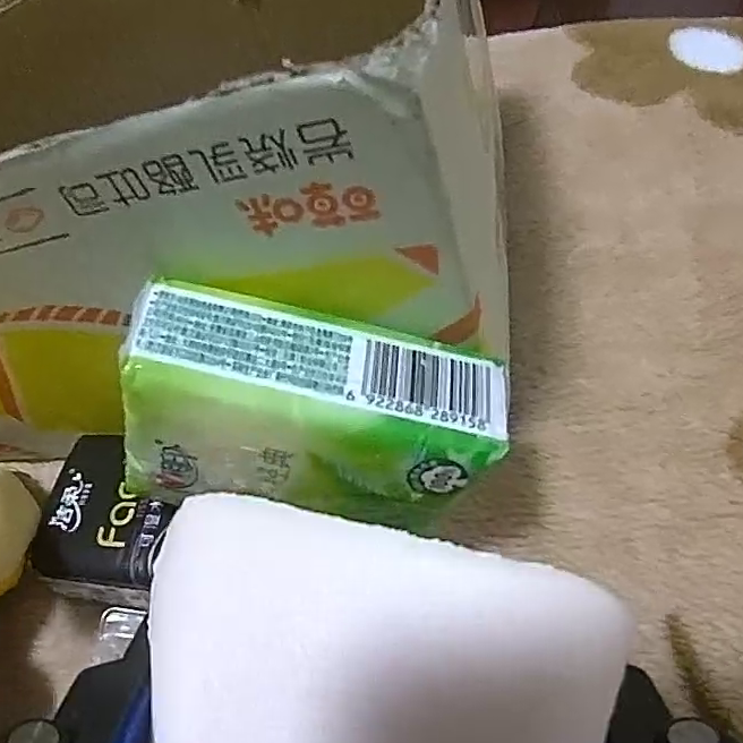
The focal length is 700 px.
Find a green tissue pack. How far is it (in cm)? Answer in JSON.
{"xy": [242, 394], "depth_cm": 12.4}
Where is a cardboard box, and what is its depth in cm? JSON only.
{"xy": [255, 97], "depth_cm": 9.8}
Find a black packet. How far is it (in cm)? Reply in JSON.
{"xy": [97, 538], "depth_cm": 17.1}
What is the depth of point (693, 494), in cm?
15.6
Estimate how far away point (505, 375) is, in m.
0.141
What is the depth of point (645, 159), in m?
0.216
